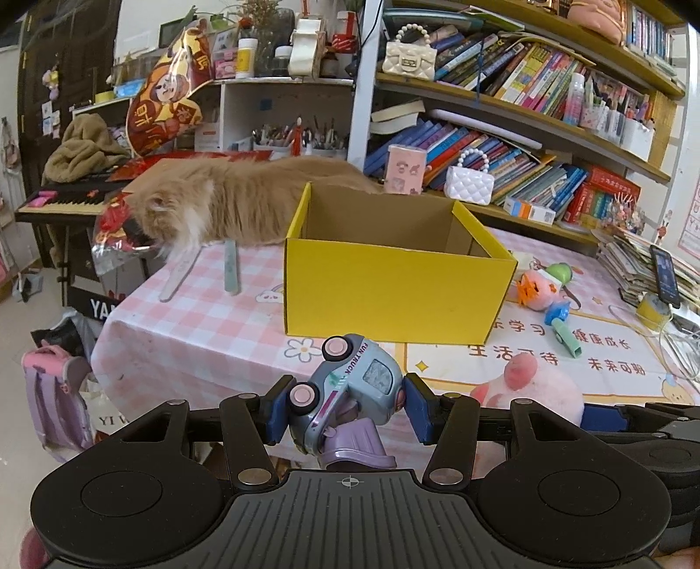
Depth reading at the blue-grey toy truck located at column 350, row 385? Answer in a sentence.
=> The range from the camera to the blue-grey toy truck located at column 350, row 385 is 12.8cm.
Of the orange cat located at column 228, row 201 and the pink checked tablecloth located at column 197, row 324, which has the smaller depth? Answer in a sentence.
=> Comparing how far the orange cat located at column 228, row 201 and the pink checked tablecloth located at column 197, row 324 are from the camera, the nearer is the pink checked tablecloth.
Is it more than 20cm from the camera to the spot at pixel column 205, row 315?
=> Yes
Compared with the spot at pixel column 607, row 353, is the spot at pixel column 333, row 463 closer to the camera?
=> Yes
